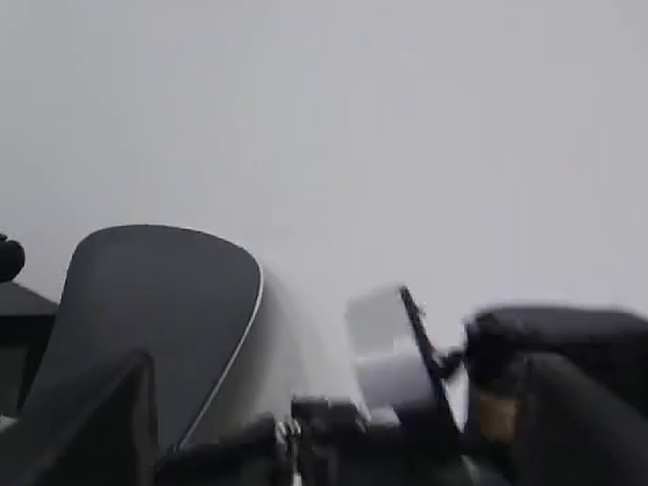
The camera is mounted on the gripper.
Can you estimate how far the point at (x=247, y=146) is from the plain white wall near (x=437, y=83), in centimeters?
34.9 cm

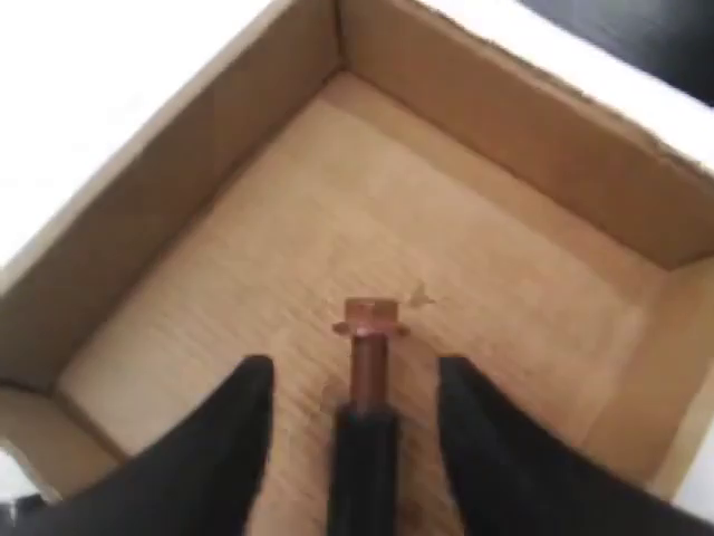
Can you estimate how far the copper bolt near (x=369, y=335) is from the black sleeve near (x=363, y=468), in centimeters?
3.4 cm

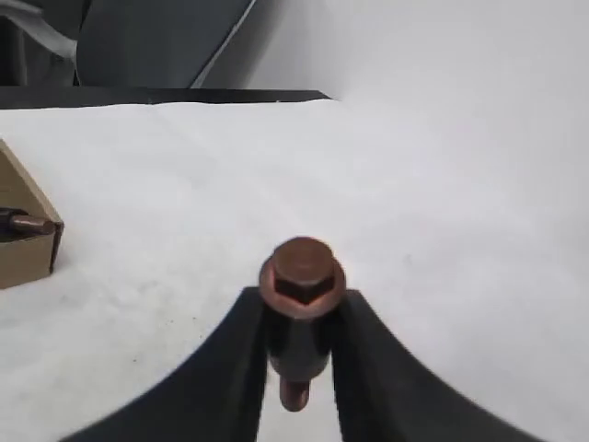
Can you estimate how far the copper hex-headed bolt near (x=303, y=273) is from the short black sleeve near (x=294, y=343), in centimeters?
1.7 cm

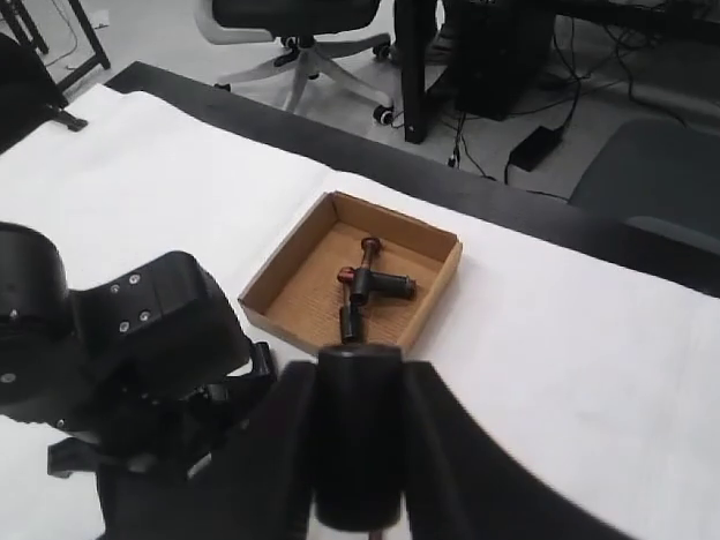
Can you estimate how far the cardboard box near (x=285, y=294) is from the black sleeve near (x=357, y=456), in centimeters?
45.1 cm

